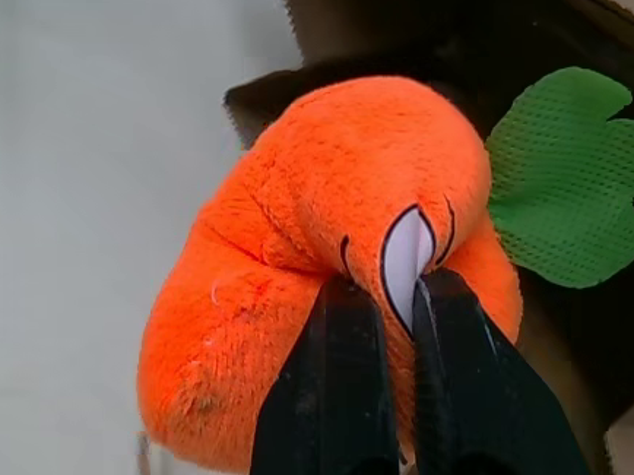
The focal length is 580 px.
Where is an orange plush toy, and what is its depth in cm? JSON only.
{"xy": [364, 187], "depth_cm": 9.2}
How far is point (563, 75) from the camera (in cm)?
11.4
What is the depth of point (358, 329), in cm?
7.6
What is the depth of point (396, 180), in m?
0.093
